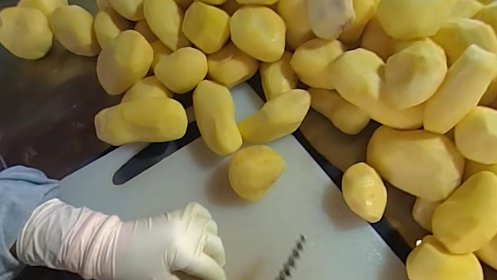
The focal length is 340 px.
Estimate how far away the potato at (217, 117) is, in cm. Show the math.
Opposite edges: (207, 79), (225, 156)
Physical span ≈ 9.6 cm
Span in the image = √((225 − 207)² + (156 − 79)²) = 79 px
Distance from the camera = focal length × physical span ÷ span in the image = 340 × 9.6 ÷ 79 = 41.3 cm
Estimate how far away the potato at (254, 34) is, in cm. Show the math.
Opposite edges: (230, 32), (285, 32)
Physical span ≈ 7.1 cm
Span in the image = 285 − 230 = 55 px
Distance from the camera = focal length × physical span ÷ span in the image = 340 × 7.1 ÷ 55 = 43.9 cm
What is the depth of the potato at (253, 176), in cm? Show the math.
Opposite edges: (273, 149), (235, 192)
Physical span ≈ 6.6 cm
Span in the image = √((273 − 235)² + (192 − 149)²) = 57 px
Distance from the camera = focal length × physical span ÷ span in the image = 340 × 6.6 ÷ 57 = 39.4 cm
